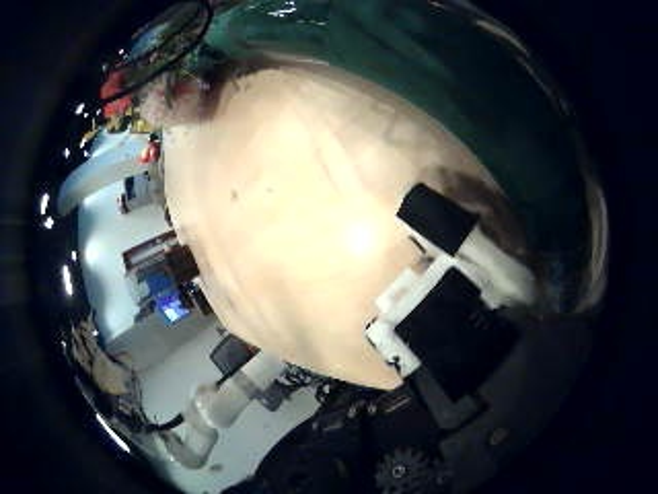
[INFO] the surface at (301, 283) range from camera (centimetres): 12.0
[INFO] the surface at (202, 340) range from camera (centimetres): 195.1
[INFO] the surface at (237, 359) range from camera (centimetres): 164.6
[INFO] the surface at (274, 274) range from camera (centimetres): 13.9
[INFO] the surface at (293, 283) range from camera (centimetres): 12.7
